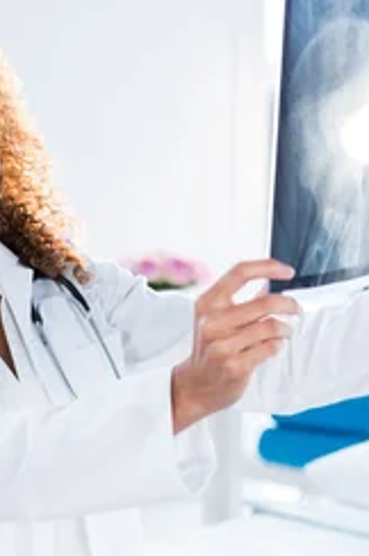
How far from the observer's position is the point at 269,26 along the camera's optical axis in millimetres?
4575

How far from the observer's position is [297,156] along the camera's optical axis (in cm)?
142

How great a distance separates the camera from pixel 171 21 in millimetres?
4260

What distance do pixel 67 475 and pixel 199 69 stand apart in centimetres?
316

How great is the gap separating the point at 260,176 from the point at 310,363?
288 centimetres

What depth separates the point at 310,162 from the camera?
1446mm

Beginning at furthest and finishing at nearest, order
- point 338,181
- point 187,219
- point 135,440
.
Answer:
1. point 187,219
2. point 338,181
3. point 135,440

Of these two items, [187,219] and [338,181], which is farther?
[187,219]

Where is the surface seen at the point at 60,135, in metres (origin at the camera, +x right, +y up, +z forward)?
(-0.29, 0.34, 4.03)

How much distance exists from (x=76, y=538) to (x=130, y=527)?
7 centimetres

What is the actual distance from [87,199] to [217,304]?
2.87m

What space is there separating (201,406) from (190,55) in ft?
10.2

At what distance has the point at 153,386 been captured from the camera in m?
1.27

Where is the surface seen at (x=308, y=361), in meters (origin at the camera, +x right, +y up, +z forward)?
(0.12, -0.08, 1.68)

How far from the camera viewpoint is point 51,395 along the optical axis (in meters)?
1.52

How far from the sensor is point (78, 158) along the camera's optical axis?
4.08m

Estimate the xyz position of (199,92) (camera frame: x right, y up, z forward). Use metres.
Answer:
(0.04, 0.47, 4.35)

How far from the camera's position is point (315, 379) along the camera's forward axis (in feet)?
5.53

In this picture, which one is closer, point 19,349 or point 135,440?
point 135,440

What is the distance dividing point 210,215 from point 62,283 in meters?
2.74

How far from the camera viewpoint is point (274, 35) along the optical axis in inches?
186

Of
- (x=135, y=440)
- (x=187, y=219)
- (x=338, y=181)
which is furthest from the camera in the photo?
(x=187, y=219)

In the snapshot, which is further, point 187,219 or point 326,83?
point 187,219
